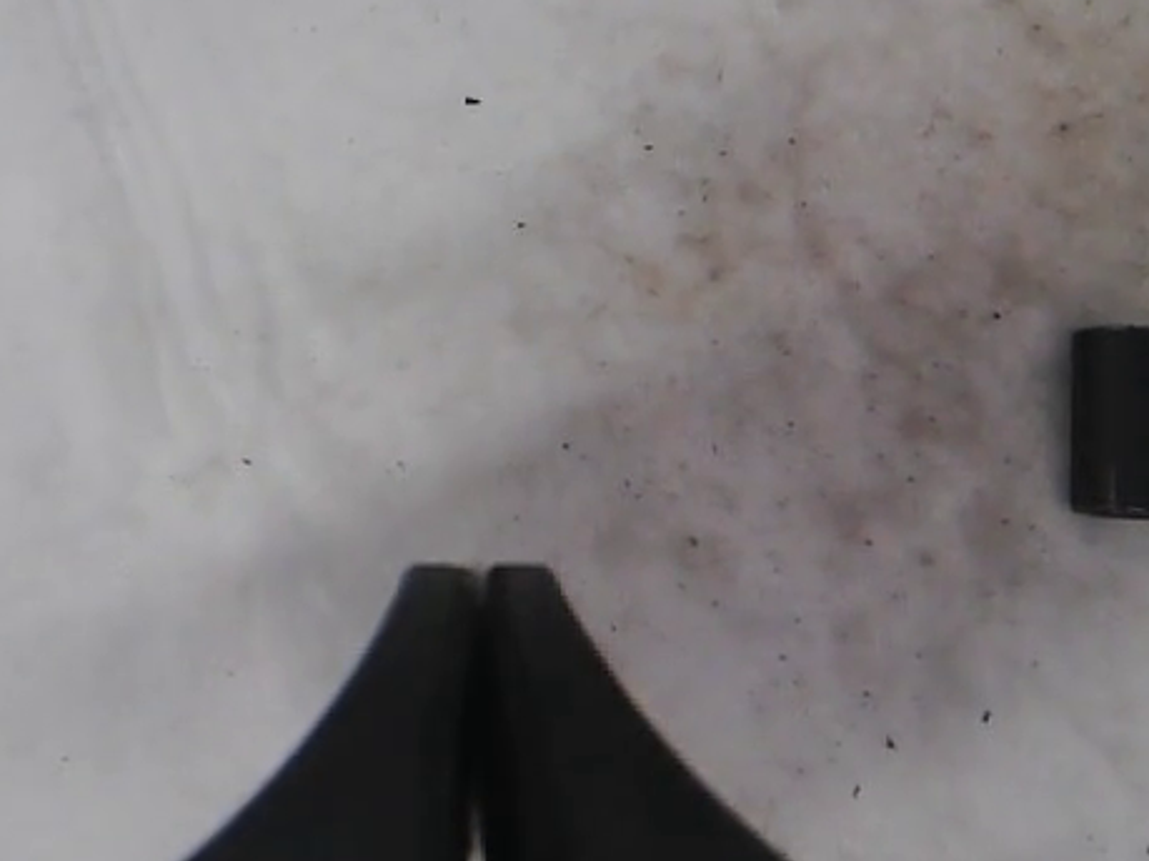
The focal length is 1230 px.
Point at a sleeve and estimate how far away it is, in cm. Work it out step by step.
Pixel: (1127, 421)
Opposite edges: (1125, 326), (1125, 516)
Size in the image = 516 - 326 = 190 px
Actual size ~ 3.4 cm
Depth = focal length * actual size / size in the image = 1230 * 3.4 / 190 = 22.0 cm
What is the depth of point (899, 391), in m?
0.239
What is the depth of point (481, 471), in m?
0.237
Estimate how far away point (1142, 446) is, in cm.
22.2
